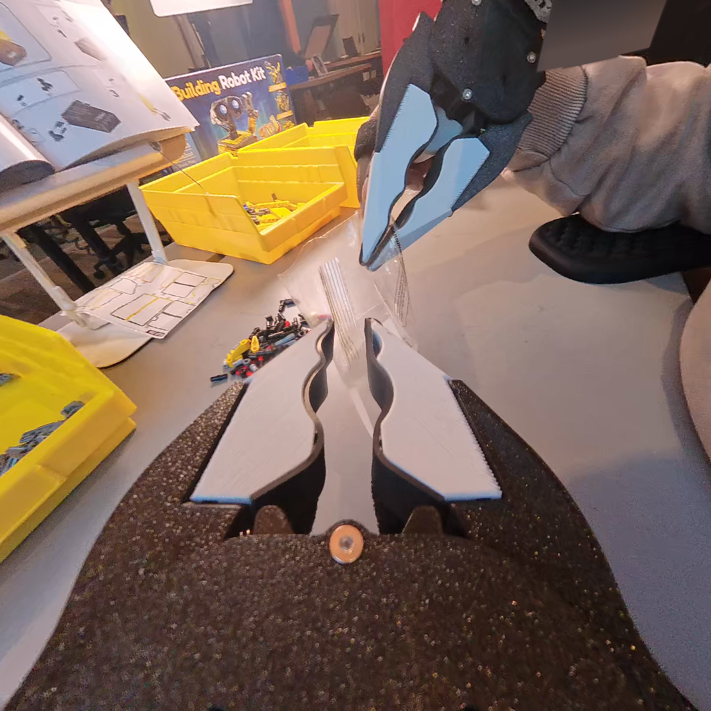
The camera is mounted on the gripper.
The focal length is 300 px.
Prompt: What's the camera's distance to the desk near 538,385? Roughly is fine. Answer in a sentence.
Response: The camera is 23 centimetres from the desk near 538,385.

Prompt: I'm wondering how far the desk near 538,385 is from the spot at pixel 181,447. Roughly is fine. Tell me briefly.
Response: Roughly 24 centimetres in a straight line.

Prompt: Estimate the distance between the camera and the spot at pixel 53,557. Roughly is fine. Tell me briefly.
Response: Depth: 20 centimetres.

Prompt: Please tell me whether the spot at pixel 158,337 or the spot at pixel 240,169 is farther from the camera. Tell me briefly.
Response: Farther: the spot at pixel 240,169

Prompt: Verify: the spot at pixel 181,447 has smaller depth from the camera than the spot at pixel 624,110. Yes or no?
Response: Yes.

